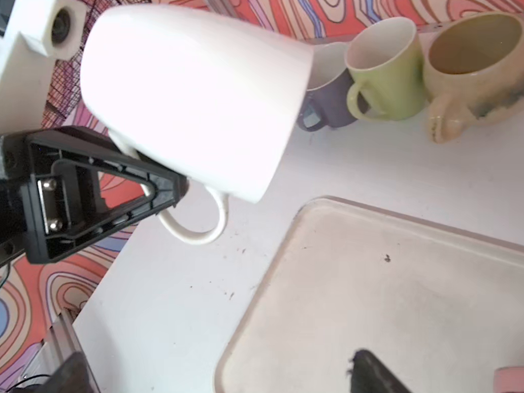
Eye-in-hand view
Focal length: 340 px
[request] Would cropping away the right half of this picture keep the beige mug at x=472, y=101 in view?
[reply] no
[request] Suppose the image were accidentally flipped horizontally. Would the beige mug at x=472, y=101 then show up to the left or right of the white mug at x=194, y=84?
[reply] left
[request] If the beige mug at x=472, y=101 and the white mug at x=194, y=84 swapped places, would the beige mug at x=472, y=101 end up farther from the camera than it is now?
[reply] no
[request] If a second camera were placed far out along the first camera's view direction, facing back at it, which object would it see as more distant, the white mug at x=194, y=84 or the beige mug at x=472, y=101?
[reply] the white mug
